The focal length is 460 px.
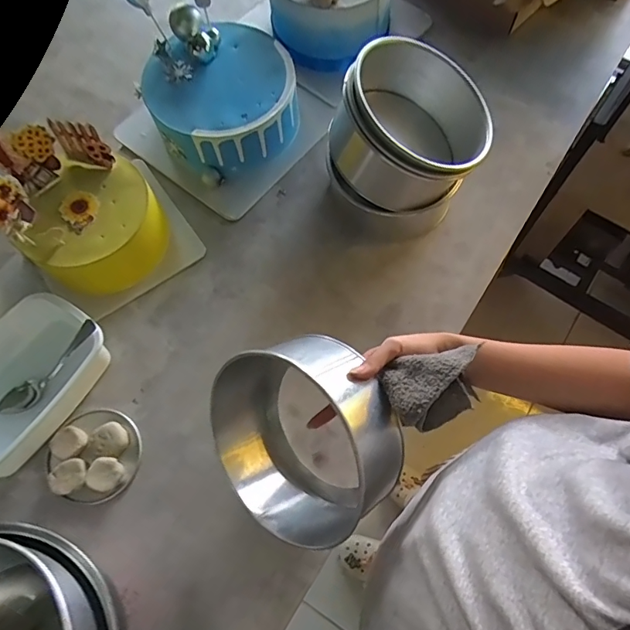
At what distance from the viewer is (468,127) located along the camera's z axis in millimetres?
639

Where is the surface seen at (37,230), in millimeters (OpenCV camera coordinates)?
(-344, -102, 615)

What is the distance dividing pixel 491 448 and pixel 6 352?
611 mm

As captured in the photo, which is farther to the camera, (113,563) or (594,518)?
(113,563)

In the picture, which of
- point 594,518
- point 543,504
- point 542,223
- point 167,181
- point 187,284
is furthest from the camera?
point 542,223

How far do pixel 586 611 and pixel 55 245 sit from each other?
0.648 meters

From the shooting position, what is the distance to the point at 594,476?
0.274 metres

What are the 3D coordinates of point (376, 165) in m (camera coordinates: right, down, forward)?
(0.075, -0.176, 0.563)

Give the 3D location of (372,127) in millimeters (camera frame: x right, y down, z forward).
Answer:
(66, -207, 531)

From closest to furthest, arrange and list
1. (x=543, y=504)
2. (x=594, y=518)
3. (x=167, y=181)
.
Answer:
1. (x=594, y=518)
2. (x=543, y=504)
3. (x=167, y=181)

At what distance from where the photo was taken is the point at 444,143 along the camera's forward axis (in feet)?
2.184

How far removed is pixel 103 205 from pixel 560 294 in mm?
1154

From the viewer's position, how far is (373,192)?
1.960ft

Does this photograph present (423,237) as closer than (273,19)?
Yes

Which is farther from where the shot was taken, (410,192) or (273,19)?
(273,19)

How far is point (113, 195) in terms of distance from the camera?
2.096 feet

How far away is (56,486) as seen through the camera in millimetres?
565

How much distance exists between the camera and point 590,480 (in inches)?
10.51

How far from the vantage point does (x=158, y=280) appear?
0.682 m

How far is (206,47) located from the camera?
0.703 m

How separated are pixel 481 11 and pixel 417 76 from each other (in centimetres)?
29.3

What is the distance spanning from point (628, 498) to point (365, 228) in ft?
1.735

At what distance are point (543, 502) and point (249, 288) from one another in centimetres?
47.8
